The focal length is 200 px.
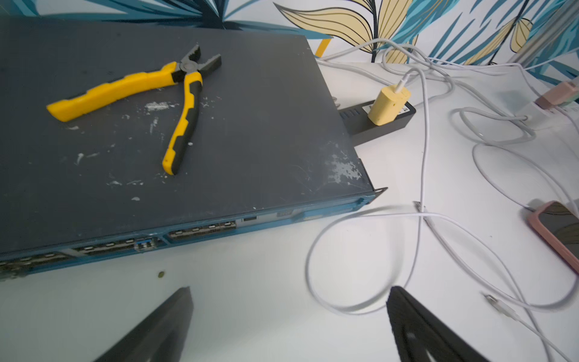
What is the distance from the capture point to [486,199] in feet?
0.994

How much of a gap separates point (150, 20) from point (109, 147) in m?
0.253

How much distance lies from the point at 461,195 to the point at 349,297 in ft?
0.767

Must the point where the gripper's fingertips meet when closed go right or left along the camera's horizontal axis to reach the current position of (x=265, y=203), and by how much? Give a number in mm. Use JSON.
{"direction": "left", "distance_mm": 22}

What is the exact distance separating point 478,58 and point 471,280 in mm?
671

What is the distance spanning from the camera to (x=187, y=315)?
9.2cm

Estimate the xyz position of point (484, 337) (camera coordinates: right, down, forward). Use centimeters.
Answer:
(19.6, 14.8, 20.3)

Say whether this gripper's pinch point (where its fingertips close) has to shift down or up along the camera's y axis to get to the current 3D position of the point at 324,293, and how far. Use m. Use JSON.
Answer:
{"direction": "down", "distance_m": 0.055}

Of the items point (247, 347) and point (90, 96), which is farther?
point (90, 96)

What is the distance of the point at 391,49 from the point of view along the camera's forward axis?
1.533ft

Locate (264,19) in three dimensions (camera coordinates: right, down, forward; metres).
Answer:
(-0.044, -0.271, 0.365)

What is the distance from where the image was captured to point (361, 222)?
0.249 meters

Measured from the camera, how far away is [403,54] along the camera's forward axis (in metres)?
0.495

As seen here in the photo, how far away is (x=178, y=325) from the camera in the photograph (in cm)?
8.3

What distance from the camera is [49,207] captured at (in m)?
0.159

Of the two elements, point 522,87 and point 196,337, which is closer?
point 196,337

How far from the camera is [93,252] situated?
0.170 meters

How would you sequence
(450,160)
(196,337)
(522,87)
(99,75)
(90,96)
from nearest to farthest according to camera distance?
(196,337) < (90,96) < (99,75) < (450,160) < (522,87)

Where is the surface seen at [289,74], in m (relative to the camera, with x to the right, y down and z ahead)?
(0.000, -0.141, 0.289)

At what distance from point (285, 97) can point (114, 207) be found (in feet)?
0.689

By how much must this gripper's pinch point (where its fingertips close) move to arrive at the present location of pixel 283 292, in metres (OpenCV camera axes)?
(-0.005, 0.051, 0.100)

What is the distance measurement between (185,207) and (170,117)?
0.336ft

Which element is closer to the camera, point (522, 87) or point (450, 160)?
point (450, 160)

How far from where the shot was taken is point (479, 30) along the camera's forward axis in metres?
0.523

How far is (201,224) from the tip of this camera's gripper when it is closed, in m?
0.112

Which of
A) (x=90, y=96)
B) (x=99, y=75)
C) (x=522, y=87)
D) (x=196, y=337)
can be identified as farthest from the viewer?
(x=522, y=87)

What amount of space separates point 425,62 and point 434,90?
9.5 centimetres
